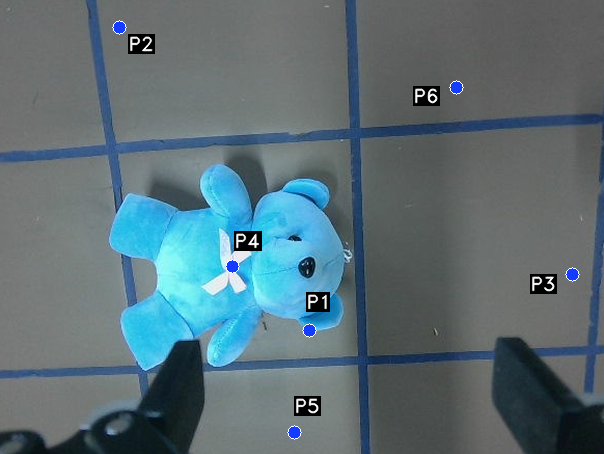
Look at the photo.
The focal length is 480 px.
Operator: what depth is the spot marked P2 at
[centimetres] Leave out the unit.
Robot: 45.3
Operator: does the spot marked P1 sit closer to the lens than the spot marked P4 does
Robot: no
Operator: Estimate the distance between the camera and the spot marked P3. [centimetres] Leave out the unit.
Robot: 47.3
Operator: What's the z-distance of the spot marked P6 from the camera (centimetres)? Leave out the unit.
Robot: 45.1
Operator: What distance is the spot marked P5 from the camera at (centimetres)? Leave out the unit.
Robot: 50.4
